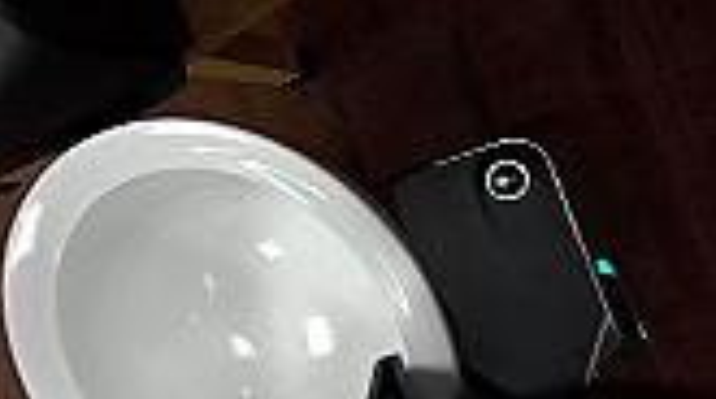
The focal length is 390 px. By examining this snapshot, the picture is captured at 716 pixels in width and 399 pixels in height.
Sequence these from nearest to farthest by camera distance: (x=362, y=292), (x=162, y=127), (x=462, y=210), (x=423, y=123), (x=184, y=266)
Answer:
(x=162, y=127) → (x=362, y=292) → (x=184, y=266) → (x=462, y=210) → (x=423, y=123)

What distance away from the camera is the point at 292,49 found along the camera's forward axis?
3.015 ft

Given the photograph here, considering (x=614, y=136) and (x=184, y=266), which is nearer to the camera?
(x=184, y=266)

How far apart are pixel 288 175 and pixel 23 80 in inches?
4.11

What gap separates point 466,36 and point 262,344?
774 millimetres

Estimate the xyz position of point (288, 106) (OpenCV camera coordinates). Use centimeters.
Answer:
(-18.6, -25.0, 105.1)

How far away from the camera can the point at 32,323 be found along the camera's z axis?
5.96 inches

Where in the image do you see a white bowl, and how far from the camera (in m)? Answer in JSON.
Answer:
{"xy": [201, 288], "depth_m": 0.168}

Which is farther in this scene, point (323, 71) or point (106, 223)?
point (323, 71)

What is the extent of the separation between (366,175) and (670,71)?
0.603 m

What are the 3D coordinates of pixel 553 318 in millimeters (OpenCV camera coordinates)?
(245, 150, 490)

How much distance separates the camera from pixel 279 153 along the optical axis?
112mm

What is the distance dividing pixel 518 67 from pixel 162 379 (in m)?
0.770

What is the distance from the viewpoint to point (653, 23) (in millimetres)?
633

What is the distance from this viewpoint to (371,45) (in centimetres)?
89.3

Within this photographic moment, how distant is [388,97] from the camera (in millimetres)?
892

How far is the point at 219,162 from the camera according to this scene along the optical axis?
0.395 feet

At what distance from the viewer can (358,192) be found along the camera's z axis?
112mm
